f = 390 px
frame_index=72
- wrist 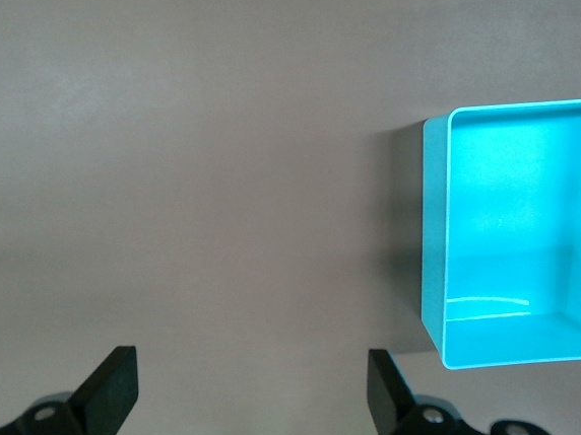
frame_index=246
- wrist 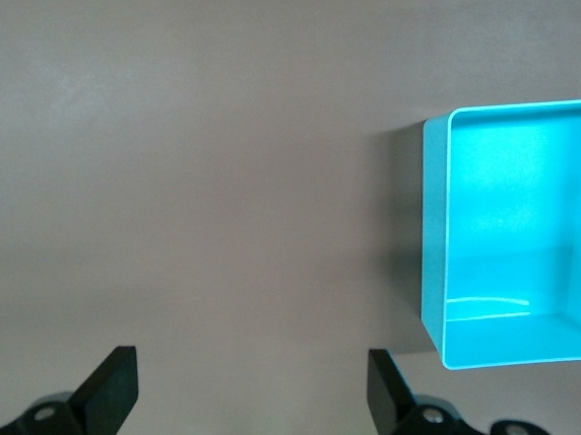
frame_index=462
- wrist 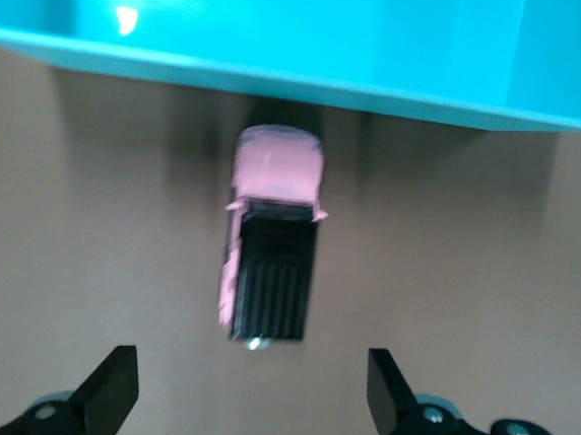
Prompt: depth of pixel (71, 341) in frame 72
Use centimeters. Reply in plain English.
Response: Maybe 57.8 cm.

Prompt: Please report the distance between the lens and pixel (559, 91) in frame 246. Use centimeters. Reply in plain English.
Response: I'd estimate 52.6 cm.

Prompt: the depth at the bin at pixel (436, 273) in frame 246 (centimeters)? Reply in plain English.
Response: Approximately 50.5 cm.

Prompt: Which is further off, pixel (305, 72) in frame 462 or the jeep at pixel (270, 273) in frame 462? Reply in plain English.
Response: Pixel (305, 72) in frame 462 is deeper.

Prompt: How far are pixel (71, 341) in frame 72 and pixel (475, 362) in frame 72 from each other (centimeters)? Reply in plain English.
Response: Around 56.9 cm.

